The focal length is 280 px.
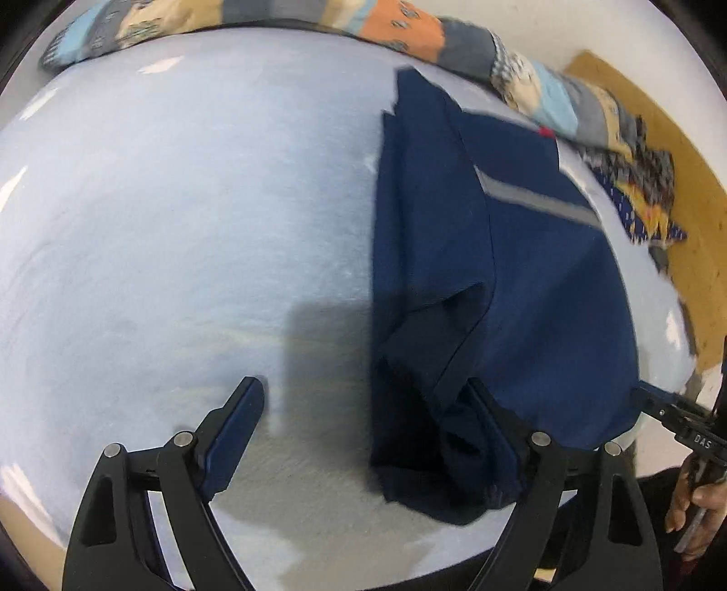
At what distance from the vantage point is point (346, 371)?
13.2 cm

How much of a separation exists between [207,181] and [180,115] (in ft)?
0.380

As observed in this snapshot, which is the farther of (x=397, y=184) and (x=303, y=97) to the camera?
(x=303, y=97)

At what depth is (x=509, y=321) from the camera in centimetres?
13.5

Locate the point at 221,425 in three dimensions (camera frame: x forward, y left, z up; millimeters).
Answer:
(76, 45, -38)

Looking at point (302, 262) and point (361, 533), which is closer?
point (361, 533)

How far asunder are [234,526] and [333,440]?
0.066 meters

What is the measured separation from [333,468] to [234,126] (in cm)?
24.9

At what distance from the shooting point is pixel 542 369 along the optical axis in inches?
5.14

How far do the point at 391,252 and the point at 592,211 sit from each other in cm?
25.9

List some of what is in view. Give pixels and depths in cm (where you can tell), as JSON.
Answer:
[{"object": "navy blue garment", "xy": [522, 282], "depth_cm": 14.2}, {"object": "pale blue bed sheet", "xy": [181, 204], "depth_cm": 13.8}, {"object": "patchwork quilt", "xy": [409, 32]}, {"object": "brown board", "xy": [682, 159]}]

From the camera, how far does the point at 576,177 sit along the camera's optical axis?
0.411 m

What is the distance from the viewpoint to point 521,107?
0.480 metres

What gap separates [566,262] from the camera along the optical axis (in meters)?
0.159

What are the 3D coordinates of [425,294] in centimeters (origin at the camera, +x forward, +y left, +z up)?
(11.8, -2.7, 0.5)

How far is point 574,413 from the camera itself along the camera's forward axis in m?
0.123

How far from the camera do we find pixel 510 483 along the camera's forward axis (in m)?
0.062

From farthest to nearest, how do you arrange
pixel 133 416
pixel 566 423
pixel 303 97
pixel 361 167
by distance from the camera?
pixel 303 97, pixel 361 167, pixel 566 423, pixel 133 416
